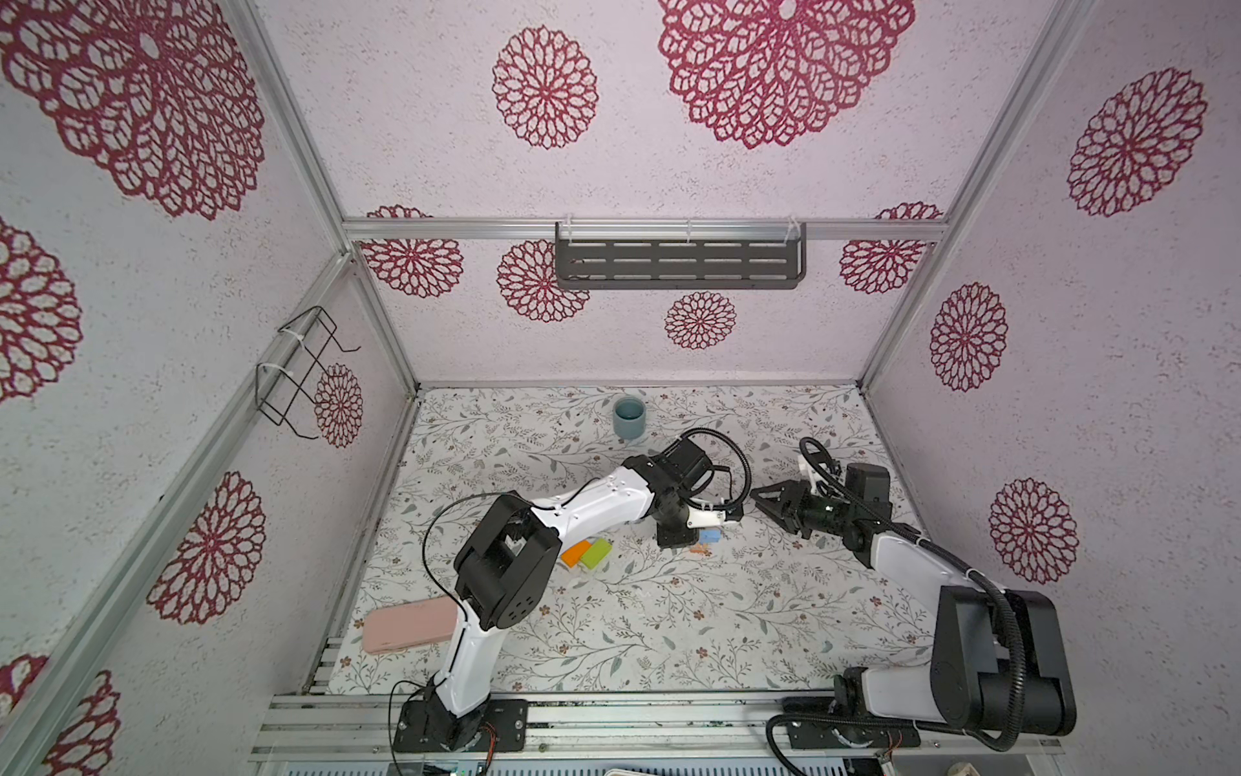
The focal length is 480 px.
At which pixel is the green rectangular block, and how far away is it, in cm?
(598, 549), 95.3 cm
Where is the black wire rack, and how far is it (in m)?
(282, 385), 0.763 m
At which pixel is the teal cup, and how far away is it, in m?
(629, 418), 1.092 m
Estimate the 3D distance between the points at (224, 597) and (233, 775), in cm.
26.8
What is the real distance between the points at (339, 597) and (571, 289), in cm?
78.9
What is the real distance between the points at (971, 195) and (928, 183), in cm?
7.6
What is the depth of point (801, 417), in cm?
117.8
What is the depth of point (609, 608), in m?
0.88
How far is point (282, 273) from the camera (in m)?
0.81
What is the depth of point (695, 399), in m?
1.21
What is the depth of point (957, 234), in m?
0.94
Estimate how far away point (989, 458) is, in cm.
87.3
